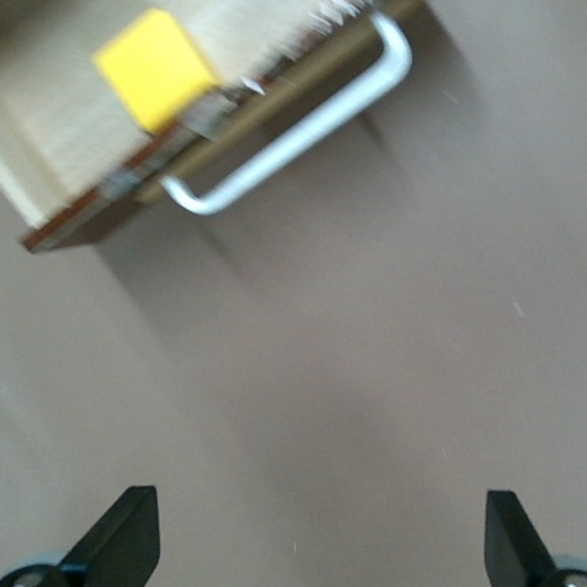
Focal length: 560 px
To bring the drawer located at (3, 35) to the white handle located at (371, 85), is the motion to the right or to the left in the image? right
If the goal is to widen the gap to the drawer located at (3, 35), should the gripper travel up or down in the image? down
